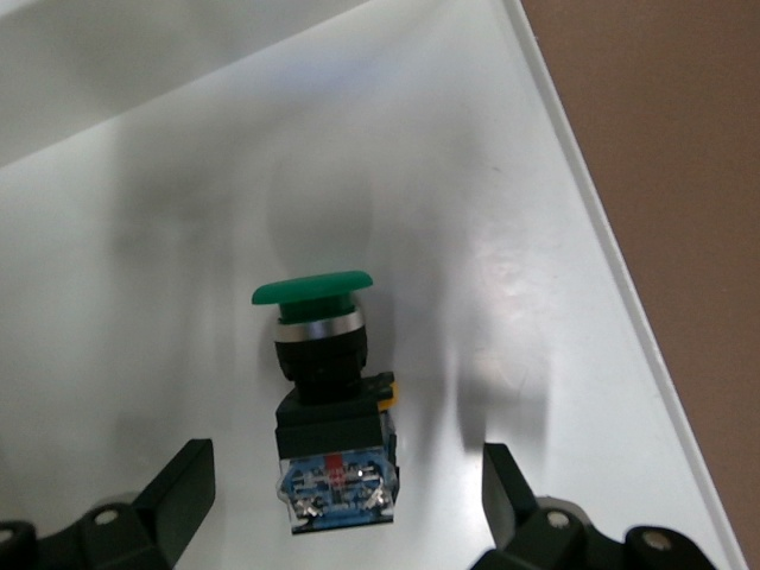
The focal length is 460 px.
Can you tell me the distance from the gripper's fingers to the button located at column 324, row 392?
approximately 3.6 centimetres
